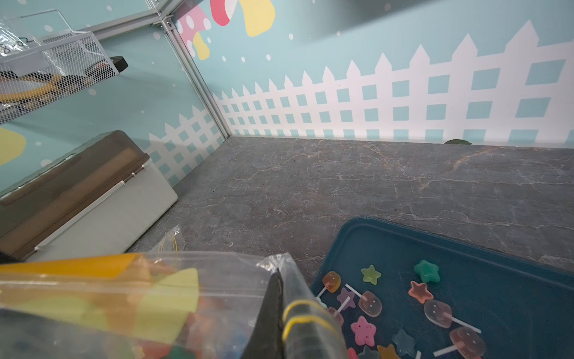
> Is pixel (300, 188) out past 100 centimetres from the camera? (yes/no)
no
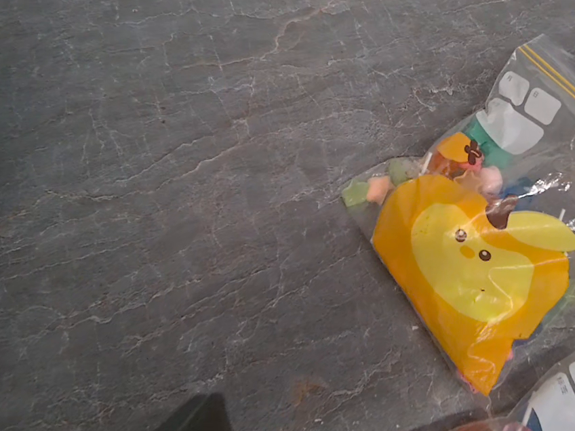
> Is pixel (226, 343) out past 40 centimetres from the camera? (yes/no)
no
